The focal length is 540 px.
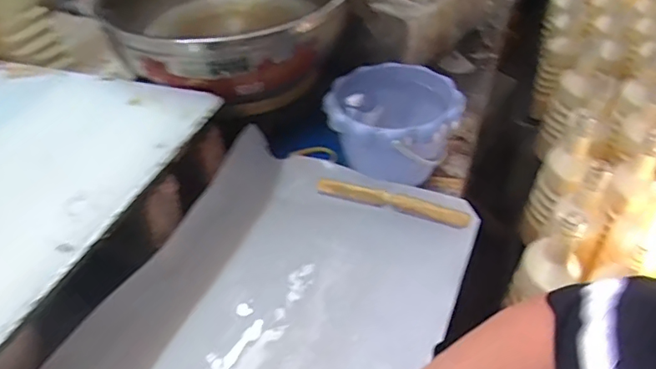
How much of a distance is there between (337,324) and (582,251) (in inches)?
19.61

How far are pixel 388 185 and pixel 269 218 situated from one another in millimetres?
149

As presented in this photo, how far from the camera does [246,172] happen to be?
675 millimetres

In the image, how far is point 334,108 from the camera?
612 mm

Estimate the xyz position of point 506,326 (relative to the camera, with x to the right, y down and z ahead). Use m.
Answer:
(0.125, 0.100, 0.379)

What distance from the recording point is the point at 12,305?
425 millimetres

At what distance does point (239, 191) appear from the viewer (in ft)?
2.164

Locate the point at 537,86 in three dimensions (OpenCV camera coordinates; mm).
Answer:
(466, -219, 1199)

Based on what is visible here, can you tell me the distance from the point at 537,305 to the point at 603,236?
0.514 meters

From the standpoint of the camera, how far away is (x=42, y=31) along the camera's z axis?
0.741 meters

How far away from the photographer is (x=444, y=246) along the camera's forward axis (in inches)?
23.60

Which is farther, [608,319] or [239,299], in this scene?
[239,299]

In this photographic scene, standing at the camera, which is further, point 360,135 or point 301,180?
point 301,180

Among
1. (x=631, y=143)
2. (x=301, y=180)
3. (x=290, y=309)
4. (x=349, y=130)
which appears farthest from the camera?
(x=631, y=143)

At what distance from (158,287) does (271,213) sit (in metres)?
0.155

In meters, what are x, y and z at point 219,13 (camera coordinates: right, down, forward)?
(-0.147, -0.231, 0.728)

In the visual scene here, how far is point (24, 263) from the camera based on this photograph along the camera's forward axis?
0.454 metres

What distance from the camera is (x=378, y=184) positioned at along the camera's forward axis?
2.152ft

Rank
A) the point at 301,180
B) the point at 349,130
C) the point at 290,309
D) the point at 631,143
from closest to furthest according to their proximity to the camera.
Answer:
the point at 290,309 → the point at 349,130 → the point at 301,180 → the point at 631,143

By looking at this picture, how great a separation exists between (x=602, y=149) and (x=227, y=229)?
63.0 cm

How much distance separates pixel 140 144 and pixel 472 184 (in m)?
0.999

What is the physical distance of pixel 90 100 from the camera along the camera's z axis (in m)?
0.628
